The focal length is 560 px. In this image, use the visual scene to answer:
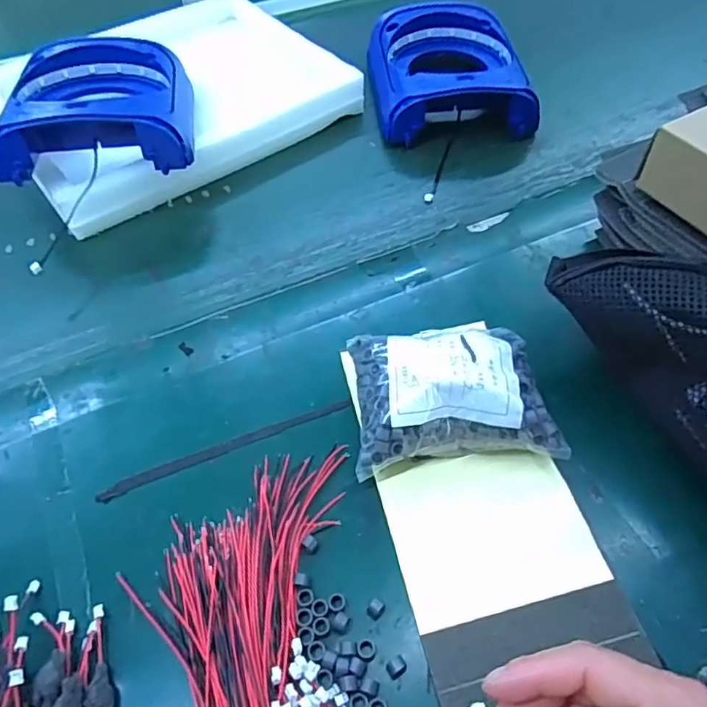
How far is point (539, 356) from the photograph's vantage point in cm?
43.5

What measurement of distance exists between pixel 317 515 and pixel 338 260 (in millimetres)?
245

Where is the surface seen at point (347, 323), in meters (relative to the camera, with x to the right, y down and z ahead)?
(-0.005, -0.025, 0.465)

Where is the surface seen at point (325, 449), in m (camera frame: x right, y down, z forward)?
(-0.020, 0.068, 0.398)

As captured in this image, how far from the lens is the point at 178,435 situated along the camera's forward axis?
16.16 inches

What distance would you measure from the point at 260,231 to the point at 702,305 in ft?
1.25

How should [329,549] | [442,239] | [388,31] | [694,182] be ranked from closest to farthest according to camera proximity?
[329,549] < [694,182] < [442,239] < [388,31]

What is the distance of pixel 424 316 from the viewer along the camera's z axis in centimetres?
46.7

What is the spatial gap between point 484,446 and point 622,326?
12.0 cm

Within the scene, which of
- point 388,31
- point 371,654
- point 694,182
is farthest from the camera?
point 388,31

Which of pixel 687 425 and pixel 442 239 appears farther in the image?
pixel 442 239

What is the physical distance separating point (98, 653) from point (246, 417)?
0.17 metres

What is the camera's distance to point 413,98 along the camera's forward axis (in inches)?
23.08

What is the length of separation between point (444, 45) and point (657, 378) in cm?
49.7

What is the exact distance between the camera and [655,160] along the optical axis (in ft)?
1.39

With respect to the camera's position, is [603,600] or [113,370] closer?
[603,600]

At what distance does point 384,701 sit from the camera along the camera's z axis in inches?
11.87

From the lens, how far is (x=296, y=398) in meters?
0.43

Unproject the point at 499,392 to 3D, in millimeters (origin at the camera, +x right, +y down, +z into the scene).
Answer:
(94, 25, 363)

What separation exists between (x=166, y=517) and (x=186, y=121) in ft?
1.20

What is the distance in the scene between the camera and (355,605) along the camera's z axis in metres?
0.33

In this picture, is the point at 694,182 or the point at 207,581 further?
the point at 694,182

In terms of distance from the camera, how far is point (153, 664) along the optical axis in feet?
1.04
